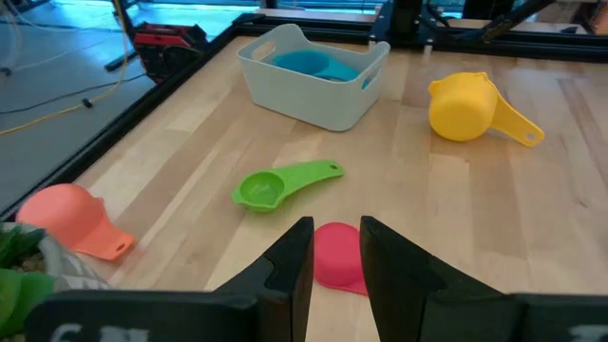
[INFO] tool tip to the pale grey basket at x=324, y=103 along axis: 31.2 cm
